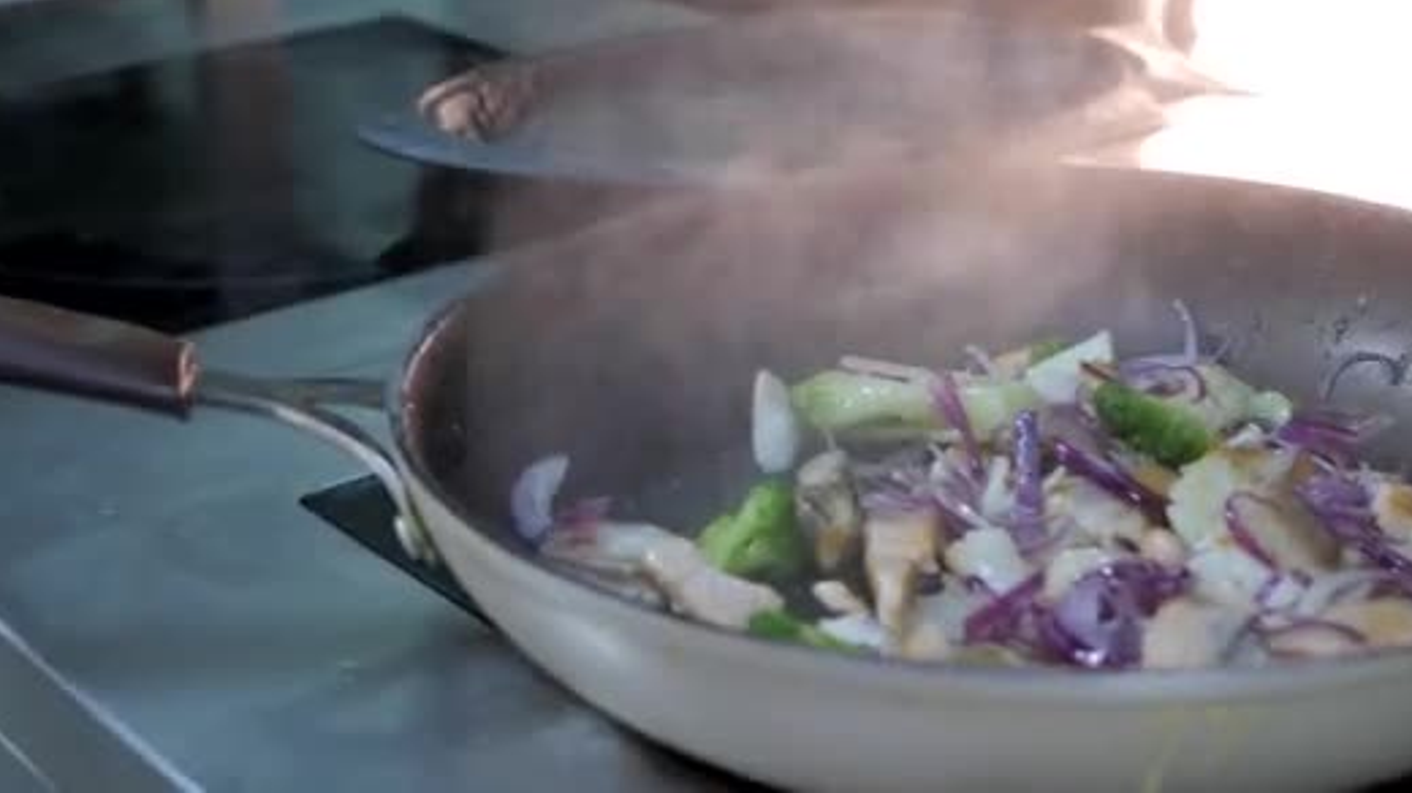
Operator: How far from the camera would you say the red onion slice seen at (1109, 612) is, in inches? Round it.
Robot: It's 36 inches away.
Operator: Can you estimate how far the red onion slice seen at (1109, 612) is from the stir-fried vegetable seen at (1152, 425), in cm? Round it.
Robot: Estimated: 12 centimeters.
